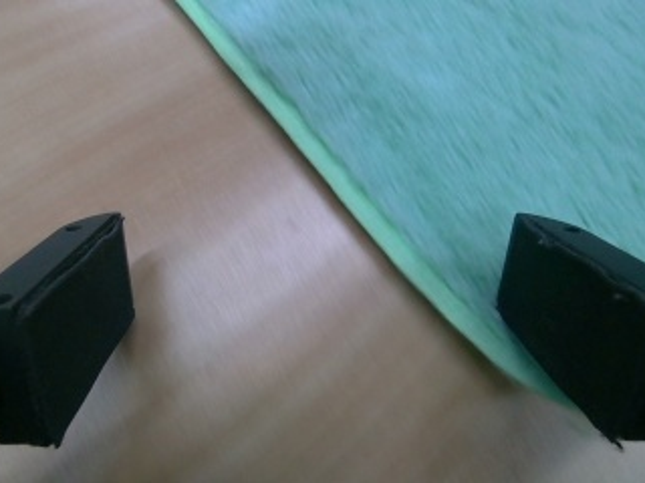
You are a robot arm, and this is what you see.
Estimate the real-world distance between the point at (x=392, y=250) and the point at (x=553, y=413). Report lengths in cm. roughly 5.0 cm
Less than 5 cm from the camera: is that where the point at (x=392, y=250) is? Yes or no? no
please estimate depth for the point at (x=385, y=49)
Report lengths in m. roughly 0.131 m
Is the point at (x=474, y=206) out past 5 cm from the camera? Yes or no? yes
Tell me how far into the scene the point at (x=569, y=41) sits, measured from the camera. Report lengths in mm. roughly 138 mm
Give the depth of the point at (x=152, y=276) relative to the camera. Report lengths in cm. roughly 10.1 cm
